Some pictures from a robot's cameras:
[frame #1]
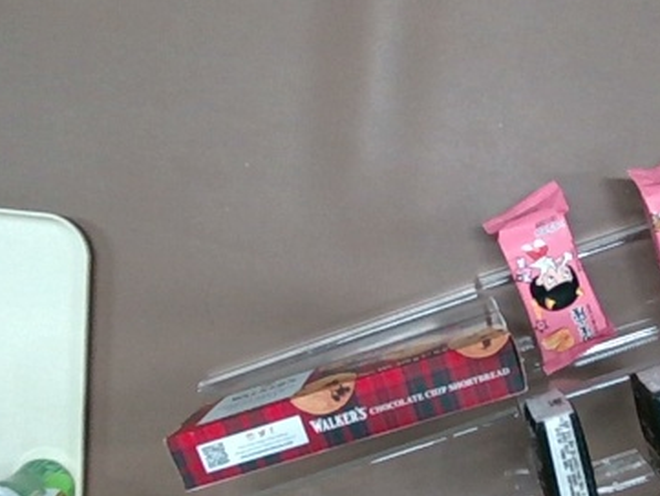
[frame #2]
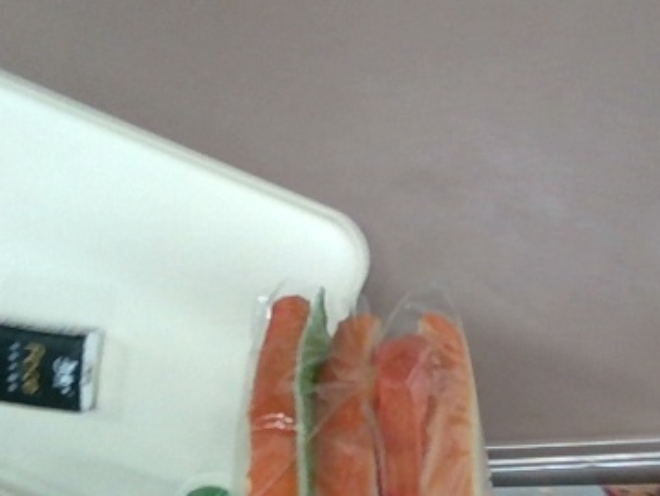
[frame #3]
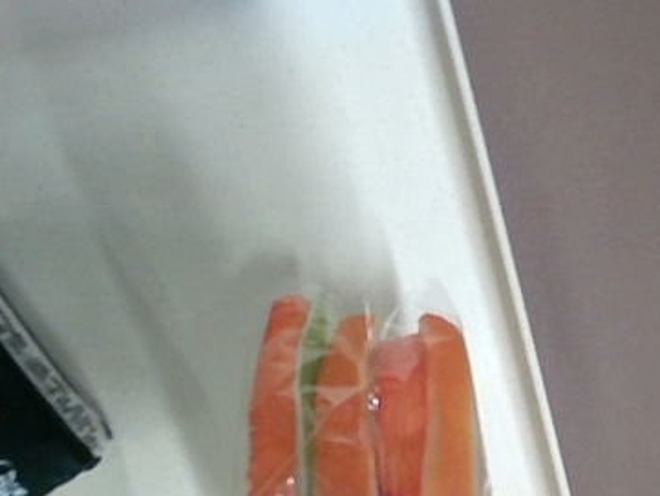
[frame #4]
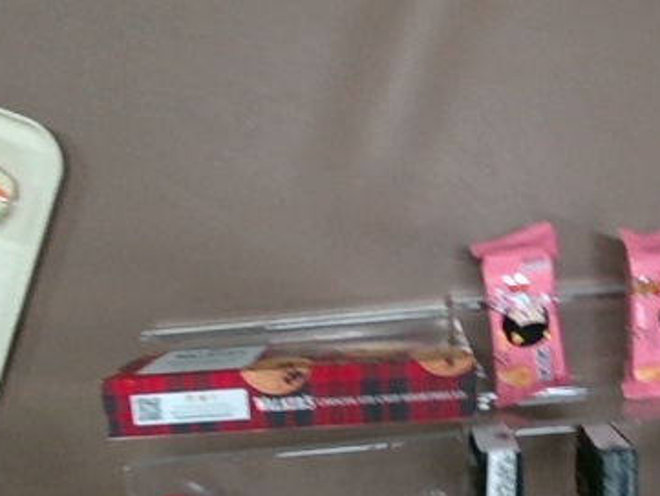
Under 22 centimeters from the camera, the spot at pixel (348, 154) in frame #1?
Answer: No
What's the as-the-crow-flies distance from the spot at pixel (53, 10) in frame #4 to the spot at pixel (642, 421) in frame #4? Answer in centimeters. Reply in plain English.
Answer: Close to 54.8 centimeters.
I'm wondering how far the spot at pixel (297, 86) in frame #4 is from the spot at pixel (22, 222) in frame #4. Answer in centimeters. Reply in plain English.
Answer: It comes to 23.3 centimeters.
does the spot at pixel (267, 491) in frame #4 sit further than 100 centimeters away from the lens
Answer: No
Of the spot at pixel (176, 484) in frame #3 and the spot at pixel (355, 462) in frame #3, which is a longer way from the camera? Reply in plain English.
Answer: The spot at pixel (176, 484) in frame #3 lies farther out.
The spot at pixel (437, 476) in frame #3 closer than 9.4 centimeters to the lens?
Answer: No
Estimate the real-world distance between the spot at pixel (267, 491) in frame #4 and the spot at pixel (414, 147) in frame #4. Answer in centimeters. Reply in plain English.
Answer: About 28.9 centimeters apart.
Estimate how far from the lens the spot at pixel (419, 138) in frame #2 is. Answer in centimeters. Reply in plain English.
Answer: The depth is 46.2 centimeters.
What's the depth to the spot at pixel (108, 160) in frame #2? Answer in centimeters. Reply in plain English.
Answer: About 49.0 centimeters from the camera.
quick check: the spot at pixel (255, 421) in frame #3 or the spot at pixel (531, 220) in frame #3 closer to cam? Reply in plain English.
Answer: Going with the spot at pixel (255, 421) in frame #3.
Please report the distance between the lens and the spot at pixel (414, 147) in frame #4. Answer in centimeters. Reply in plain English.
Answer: 54.6 centimeters, roughly.
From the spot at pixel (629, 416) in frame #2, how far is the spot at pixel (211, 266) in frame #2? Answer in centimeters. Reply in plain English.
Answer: Just about 29.7 centimeters.
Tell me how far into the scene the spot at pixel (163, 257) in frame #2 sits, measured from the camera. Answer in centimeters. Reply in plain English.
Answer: About 48.6 centimeters.
